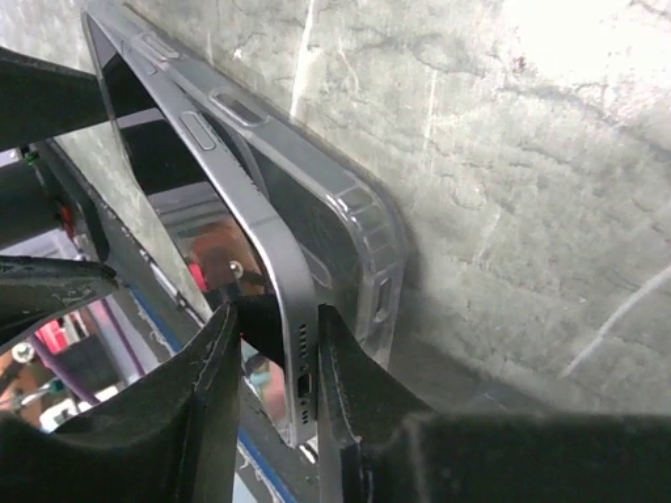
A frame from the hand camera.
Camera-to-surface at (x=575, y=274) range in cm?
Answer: Around 8.5 cm
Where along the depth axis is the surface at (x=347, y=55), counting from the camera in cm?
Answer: Around 10.5 cm
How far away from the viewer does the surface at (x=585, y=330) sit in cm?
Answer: Around 8.8 cm
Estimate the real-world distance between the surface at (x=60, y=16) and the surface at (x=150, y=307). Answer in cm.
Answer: Around 18.6 cm
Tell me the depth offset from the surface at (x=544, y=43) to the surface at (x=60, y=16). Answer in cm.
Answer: Around 18.6 cm
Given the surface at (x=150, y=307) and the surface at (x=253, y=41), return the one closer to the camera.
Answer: The surface at (x=253, y=41)
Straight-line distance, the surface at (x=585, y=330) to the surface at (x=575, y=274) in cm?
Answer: Around 0.9 cm
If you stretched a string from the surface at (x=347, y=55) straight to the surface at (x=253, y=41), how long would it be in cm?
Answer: Around 3.5 cm
